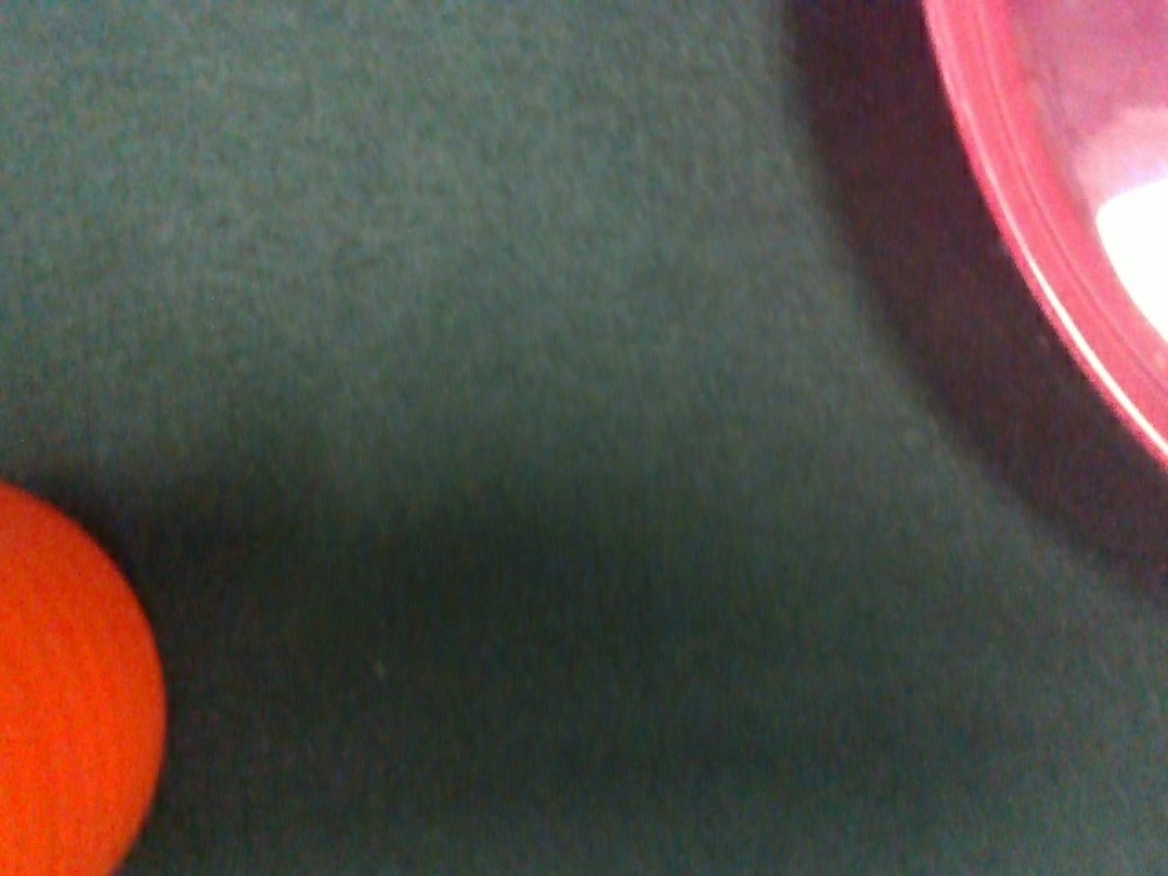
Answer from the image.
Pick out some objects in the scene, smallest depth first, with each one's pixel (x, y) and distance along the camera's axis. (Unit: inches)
- orange ball: [83, 705], 4.4 in
- pink plastic bowl: [1061, 106], 5.3 in

